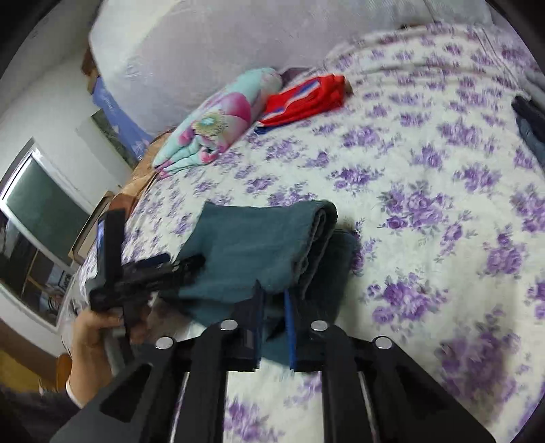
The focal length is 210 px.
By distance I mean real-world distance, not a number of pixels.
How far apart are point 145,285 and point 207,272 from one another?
80 millimetres

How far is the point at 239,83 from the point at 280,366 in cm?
73.6

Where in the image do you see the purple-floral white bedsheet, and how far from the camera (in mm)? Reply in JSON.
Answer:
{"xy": [426, 191], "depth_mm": 177}

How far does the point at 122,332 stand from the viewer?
0.607 feet

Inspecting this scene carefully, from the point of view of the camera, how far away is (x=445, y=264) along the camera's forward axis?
0.127 m

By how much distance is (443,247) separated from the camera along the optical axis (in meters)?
0.136

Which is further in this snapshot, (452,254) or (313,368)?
(452,254)

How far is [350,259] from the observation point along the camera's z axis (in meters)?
0.173

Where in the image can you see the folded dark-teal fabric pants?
(252, 245)

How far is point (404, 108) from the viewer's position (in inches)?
10.98

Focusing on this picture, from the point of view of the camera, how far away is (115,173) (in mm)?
1412

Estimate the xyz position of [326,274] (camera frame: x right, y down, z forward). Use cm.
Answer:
(4.7, 4.5, 17.1)

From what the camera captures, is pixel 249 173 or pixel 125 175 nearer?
pixel 249 173

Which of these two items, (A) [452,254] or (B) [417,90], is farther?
(B) [417,90]

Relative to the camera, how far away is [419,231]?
15.8cm

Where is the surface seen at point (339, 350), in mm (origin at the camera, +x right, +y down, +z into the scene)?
(24, 45, 61)

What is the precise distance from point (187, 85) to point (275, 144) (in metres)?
0.715

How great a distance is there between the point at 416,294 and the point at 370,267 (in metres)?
0.048

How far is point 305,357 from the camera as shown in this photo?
64mm
